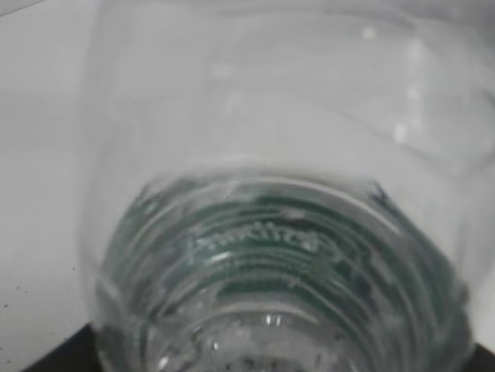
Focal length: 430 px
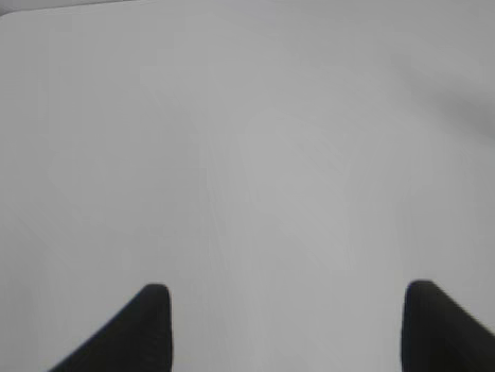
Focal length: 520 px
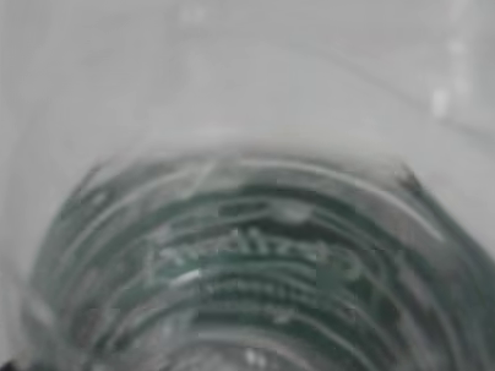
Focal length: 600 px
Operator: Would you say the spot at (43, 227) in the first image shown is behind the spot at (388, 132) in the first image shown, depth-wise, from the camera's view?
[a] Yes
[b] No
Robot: [b] No
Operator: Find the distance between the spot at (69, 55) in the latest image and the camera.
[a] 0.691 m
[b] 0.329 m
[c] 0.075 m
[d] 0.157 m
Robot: [b] 0.329 m
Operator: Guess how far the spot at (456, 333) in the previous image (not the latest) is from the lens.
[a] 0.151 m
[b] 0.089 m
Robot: [b] 0.089 m
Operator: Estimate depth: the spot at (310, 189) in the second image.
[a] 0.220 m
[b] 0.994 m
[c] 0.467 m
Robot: [c] 0.467 m
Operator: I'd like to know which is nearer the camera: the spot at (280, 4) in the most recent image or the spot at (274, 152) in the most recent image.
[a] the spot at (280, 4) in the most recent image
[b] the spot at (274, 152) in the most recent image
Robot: [b] the spot at (274, 152) in the most recent image
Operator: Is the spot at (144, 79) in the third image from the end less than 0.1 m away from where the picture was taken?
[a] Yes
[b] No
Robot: [b] No
